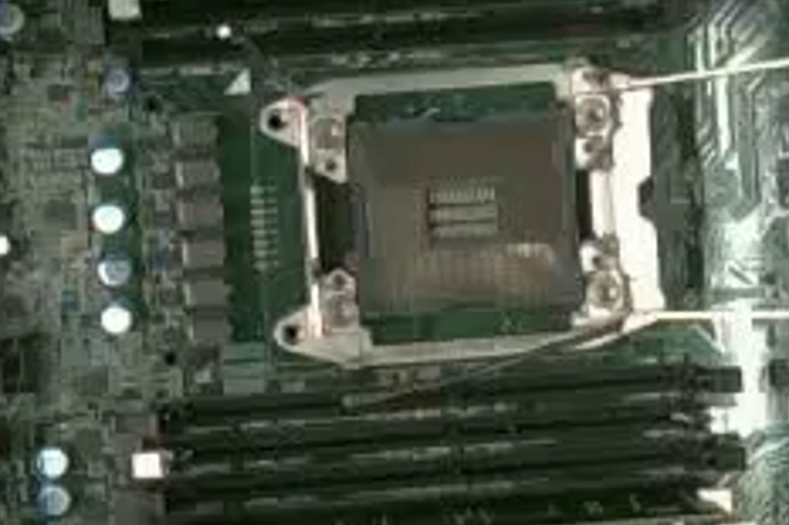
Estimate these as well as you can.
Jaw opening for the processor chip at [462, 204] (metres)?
0.058 m.
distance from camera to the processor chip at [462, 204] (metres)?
0.350 m.
